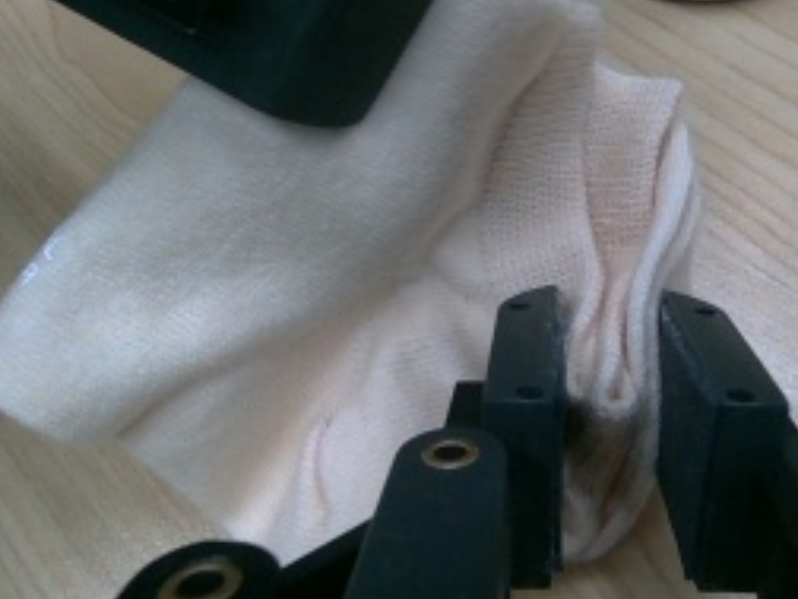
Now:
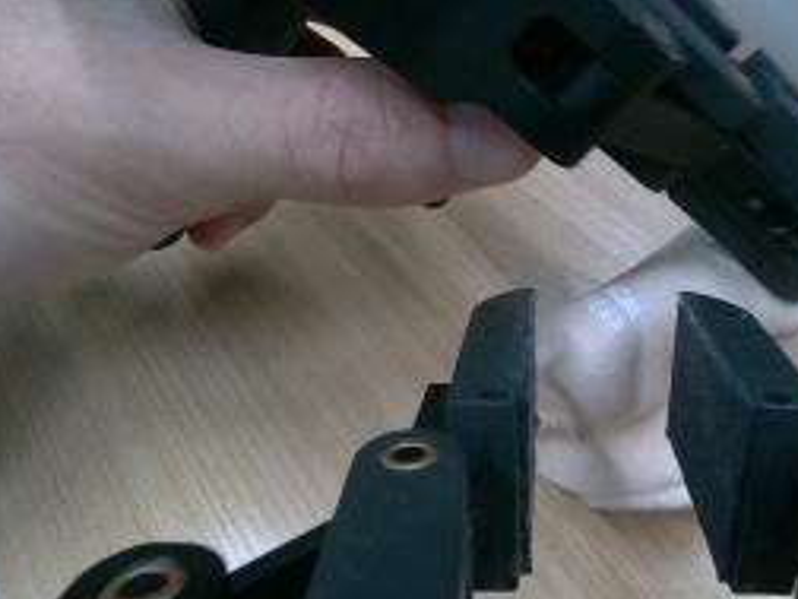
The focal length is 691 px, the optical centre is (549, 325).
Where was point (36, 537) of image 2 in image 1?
out of view
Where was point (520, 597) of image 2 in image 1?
out of view
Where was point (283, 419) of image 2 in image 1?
out of view
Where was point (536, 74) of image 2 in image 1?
moved
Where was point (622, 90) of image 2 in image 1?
moved
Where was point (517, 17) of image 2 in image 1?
moved
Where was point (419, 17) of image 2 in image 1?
moved
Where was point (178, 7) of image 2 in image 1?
out of view
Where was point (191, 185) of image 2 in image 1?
out of view
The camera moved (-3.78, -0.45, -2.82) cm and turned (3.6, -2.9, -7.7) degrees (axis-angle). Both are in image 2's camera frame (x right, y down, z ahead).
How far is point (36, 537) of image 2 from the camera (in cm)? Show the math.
Same point in image 1: out of view, so can't triangulate
Depth ≈ 14.4 cm
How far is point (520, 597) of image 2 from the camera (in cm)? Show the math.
Same point in image 1: out of view, so can't triangulate
Depth ≈ 13.1 cm
